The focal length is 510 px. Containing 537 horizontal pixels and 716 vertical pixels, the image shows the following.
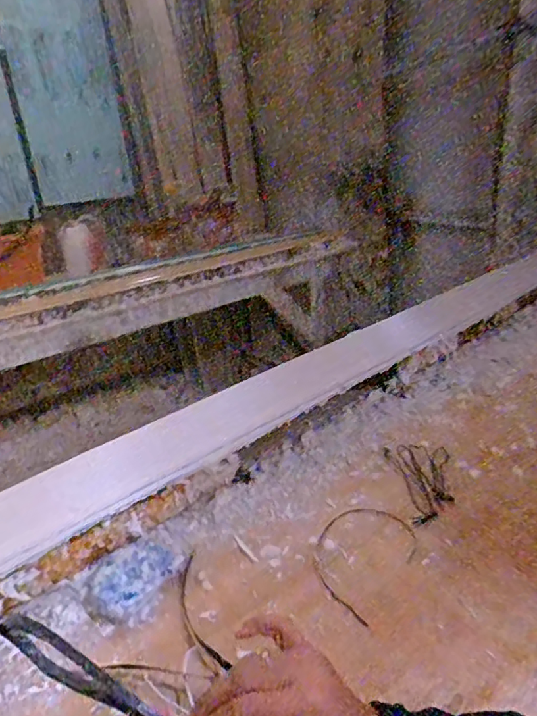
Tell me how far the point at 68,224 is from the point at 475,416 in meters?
1.52

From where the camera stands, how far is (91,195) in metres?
2.20

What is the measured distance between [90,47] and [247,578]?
7.154ft

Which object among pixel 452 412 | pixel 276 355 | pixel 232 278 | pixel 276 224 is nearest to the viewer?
pixel 452 412

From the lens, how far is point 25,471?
2164 millimetres

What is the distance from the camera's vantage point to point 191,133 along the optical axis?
2.15m

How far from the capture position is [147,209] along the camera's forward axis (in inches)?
82.71

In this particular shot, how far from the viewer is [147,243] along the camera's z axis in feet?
6.86

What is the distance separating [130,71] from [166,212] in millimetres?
619

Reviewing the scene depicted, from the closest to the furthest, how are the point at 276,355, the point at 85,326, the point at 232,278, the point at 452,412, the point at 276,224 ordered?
the point at 452,412
the point at 85,326
the point at 232,278
the point at 276,224
the point at 276,355

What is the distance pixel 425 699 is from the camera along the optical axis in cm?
40.7

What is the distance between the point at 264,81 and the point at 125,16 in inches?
23.72

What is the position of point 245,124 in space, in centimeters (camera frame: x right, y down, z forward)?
(-10.0, -99.9, 217.5)

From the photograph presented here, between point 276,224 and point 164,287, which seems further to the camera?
point 276,224

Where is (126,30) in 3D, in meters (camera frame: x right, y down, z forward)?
(-0.568, -1.305, 2.029)

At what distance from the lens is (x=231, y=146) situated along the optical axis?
7.242 feet

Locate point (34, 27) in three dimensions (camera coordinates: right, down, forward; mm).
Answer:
(-874, -1235, 1901)

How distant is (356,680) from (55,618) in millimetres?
284

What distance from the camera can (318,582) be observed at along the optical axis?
0.52m

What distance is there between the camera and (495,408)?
2.618 feet

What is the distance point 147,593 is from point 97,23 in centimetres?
219.0

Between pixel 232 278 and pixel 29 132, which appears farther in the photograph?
pixel 29 132

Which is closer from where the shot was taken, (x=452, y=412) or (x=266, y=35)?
(x=452, y=412)
